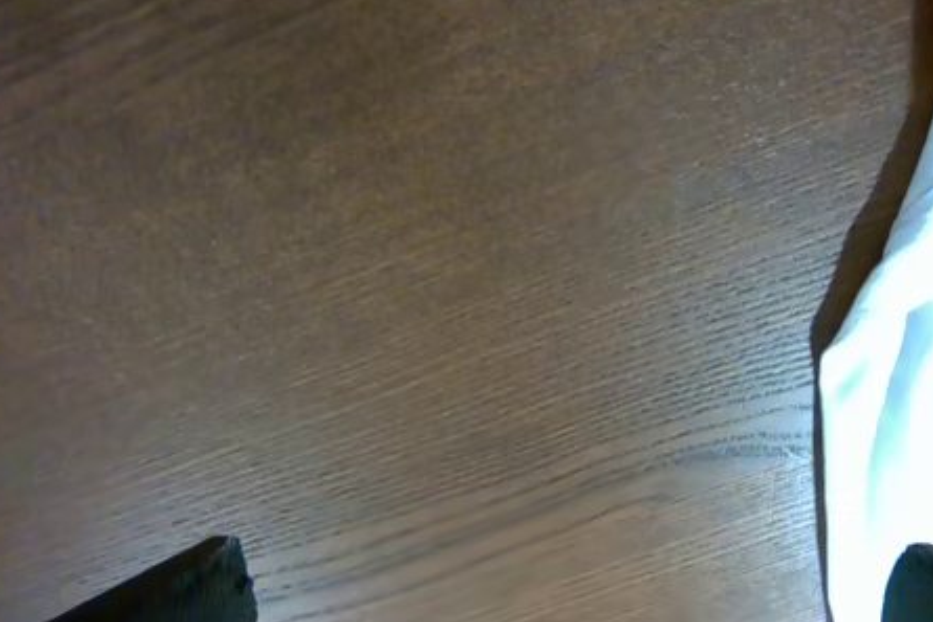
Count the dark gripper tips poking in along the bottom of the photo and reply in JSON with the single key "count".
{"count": 2}
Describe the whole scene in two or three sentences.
A brown surface with visible wood grain fills most of the view. A bright white, creased item comes in from the right edge and casts a dark shadow along its left side. Dark gripper tips show at the bottom left and bottom right corners.
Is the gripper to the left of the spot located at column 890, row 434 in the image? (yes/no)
yes
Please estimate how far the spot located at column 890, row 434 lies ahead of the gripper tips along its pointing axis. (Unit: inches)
4.5 inches from the fingertips.
